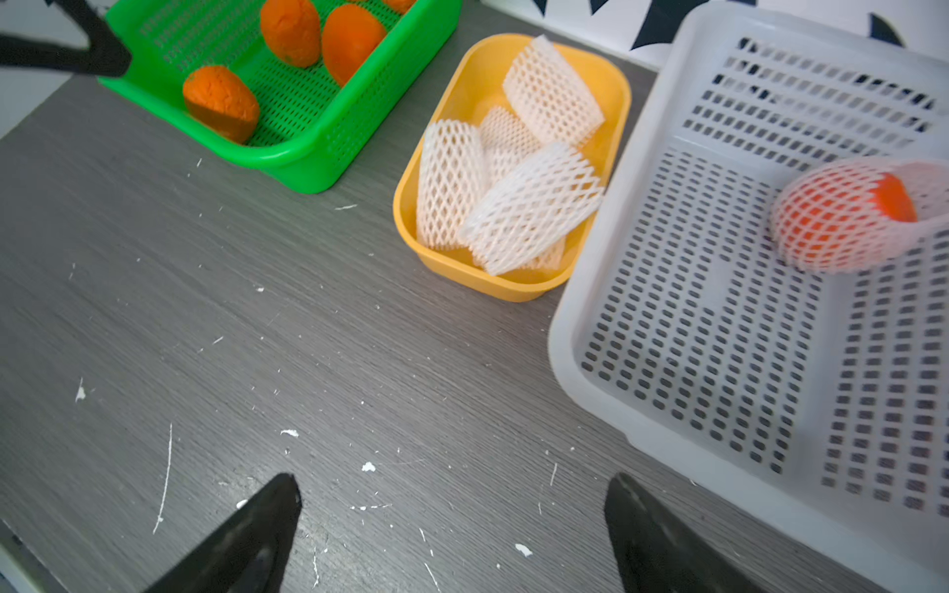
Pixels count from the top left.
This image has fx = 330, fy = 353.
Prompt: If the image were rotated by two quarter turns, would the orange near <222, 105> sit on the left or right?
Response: right

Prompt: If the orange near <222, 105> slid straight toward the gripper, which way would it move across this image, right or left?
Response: right

